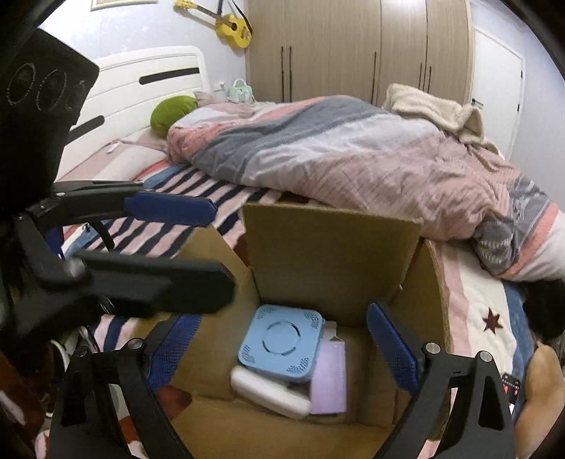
<question>From where this photo was taken, how far away is the white rounded case at <268, 392> in millimeters?</question>
<answer>178 mm.</answer>
<question>quick q: pixel <153, 130> farther from cam than the big quilt at <353, 159>? Return a boolean.</question>
<answer>True</answer>
<question>Which has more distance from the camera: the blue square gadget at <280, 341> or pixel <440, 112>?</question>
<answer>Pixel <440, 112>.</answer>
